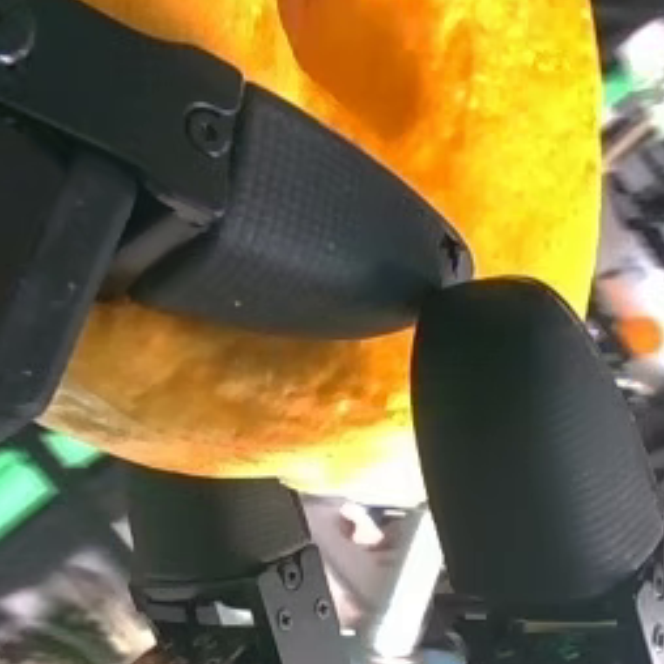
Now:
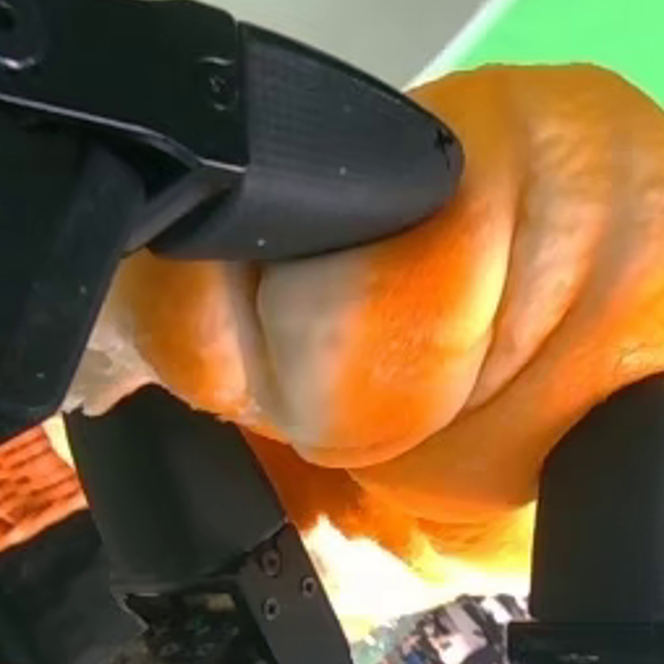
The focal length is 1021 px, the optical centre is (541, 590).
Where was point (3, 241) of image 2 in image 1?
on the gripper
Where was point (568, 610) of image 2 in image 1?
moved
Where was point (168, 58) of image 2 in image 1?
on the gripper
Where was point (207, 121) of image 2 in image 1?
on the gripper
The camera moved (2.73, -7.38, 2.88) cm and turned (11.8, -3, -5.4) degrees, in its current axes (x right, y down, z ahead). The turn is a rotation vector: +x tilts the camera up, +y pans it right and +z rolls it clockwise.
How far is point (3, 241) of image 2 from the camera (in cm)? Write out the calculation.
In image 1: it moves with the camera, so can't triangulate
Depth ≈ 6.6 cm
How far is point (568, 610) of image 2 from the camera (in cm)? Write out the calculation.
In image 1: it moved, so can't triangulate
Depth ≈ 11.8 cm
